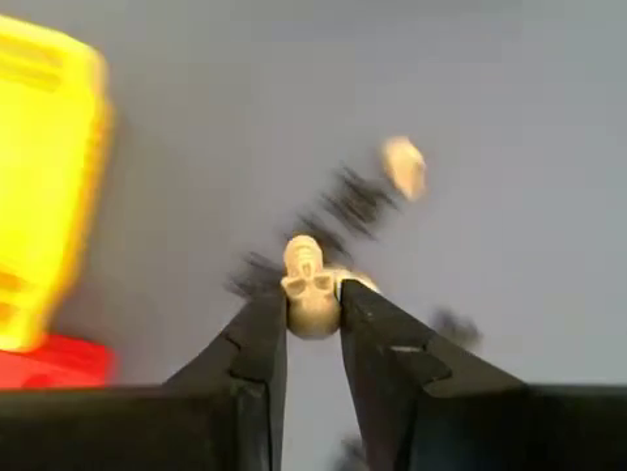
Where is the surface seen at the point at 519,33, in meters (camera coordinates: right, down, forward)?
(0.101, -0.100, 0.220)

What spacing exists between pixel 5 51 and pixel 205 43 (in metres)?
0.087

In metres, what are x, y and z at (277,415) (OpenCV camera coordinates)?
(-0.007, 0.033, 0.078)

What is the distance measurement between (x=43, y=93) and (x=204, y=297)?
126mm

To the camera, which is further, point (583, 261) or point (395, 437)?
point (583, 261)

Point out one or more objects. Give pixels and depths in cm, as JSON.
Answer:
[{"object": "tan skull", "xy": [310, 291], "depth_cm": 9.9}]

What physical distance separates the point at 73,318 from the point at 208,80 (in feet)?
0.450

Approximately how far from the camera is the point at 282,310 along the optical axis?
87mm

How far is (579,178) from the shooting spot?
226 millimetres

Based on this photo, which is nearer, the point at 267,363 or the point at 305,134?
the point at 267,363

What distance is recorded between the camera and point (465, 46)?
21.7 centimetres

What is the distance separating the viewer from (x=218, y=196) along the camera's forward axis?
20.7 centimetres

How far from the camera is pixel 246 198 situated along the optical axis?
0.209 m

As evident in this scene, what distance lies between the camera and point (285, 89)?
0.684ft

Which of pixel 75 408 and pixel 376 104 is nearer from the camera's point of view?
pixel 75 408

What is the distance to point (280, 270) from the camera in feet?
0.697

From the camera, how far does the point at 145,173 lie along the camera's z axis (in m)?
0.203

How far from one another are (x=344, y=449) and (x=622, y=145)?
20.9cm
